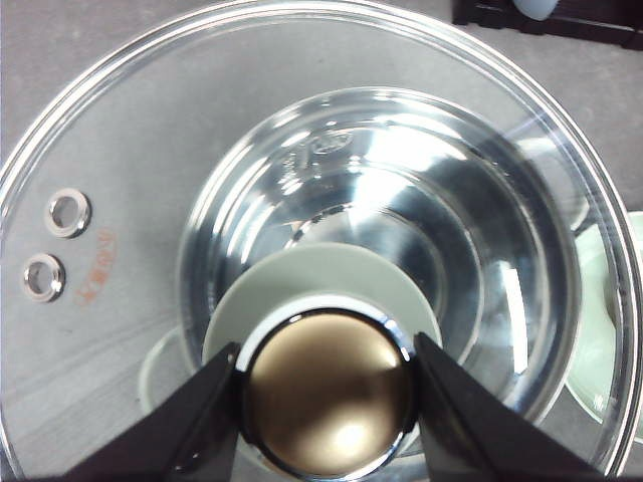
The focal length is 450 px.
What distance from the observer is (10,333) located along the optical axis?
37.9 centimetres

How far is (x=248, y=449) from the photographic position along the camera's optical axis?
0.074 m

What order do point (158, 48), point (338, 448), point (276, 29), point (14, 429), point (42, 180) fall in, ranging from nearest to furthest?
point (338, 448), point (158, 48), point (14, 429), point (42, 180), point (276, 29)

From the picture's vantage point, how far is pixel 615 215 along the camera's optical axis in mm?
170

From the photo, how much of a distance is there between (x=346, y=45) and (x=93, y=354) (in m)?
0.362

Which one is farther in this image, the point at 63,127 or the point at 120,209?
the point at 120,209

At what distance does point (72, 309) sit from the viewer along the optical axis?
38.6 centimetres

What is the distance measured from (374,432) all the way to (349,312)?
0.108ft

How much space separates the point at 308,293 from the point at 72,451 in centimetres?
36.4

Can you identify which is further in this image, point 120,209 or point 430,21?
point 120,209

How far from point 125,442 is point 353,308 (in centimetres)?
5.5

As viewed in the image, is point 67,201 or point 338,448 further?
point 67,201

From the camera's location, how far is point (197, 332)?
0.882 ft

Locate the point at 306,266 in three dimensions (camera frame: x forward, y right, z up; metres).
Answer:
(0.126, -0.008, -0.007)

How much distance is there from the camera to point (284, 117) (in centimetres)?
27.9

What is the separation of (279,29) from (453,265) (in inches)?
11.06

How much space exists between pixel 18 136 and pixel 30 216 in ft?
0.247

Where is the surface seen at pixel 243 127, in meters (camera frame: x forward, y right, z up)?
(0.425, -0.085, 0.105)

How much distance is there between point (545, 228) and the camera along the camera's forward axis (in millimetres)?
259

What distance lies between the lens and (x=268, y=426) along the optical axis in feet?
0.265

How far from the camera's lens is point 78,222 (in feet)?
1.308

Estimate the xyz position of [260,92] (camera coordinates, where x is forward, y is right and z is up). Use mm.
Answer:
(432, -70, 139)

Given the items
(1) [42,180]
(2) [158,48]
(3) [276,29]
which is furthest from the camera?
(3) [276,29]
